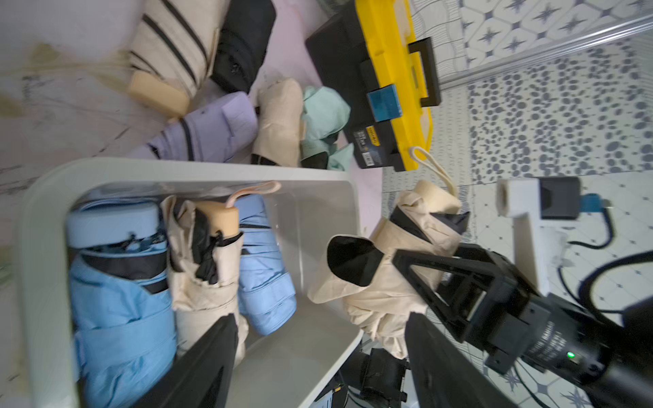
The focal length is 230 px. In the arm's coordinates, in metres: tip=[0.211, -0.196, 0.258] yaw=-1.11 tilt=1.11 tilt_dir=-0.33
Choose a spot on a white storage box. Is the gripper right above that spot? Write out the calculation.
White storage box: at (291, 361)
Going straight down, the gripper lands at: (157, 289)
Gap right in the picture ≈ 0.135 m
Gap up in the picture ≈ -0.088 m
Picture right, in the arm's axes = (cos(yaw), sin(yaw)) = (cos(-1.11), sin(-1.11)) = (0.445, -0.896)
Picture up, in the arm's axes = (-sin(yaw), cos(yaw)) = (0.896, 0.445)
Move = gap right * picture right + gap up * picture up = 0.135 * (0.445, -0.896) + (-0.088) * (0.896, 0.445) = (-0.019, -0.160) m
Goal = tip + move = (0.211, -0.196) + (-0.019, -0.160) = (0.192, -0.356) m
Length of the move = sqrt((-0.019)^2 + (-0.160)^2) = 0.161 m
Lined up (within 0.02 m)? 0.161 >= 0.02, so no
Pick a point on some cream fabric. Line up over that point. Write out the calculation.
Cream fabric: at (202, 302)
Going straight down, the gripper lands at: (157, 289)
Gap right in the picture ≈ 0.034 m
Gap up in the picture ≈ -0.013 m
Picture right, in the arm's axes = (cos(yaw), sin(yaw)) = (cos(-1.11), sin(-1.11)) = (0.445, -0.896)
Picture up, in the arm's axes = (-sin(yaw), cos(yaw)) = (0.896, 0.445)
Move = gap right * picture right + gap up * picture up = 0.034 * (0.445, -0.896) + (-0.013) * (0.896, 0.445) = (0.003, -0.036) m
Goal = tip + move = (0.211, -0.196) + (0.003, -0.036) = (0.214, -0.232) m
Length of the move = sqrt(0.003^2 + (-0.036)^2) = 0.036 m
Lined up before moving (within 0.02 m)? 0.036 >= 0.02, so no
